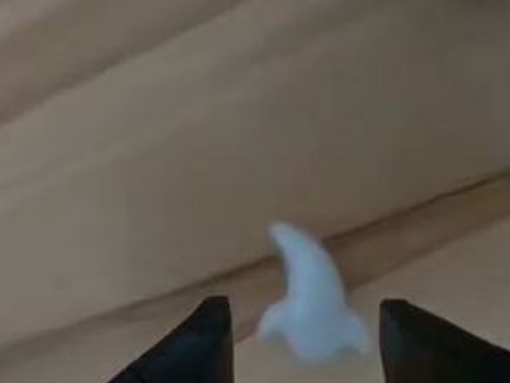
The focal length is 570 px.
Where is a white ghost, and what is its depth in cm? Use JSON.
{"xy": [309, 316], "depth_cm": 12.8}
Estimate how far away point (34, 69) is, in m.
0.13
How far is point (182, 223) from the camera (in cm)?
13.5
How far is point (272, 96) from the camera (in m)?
0.13
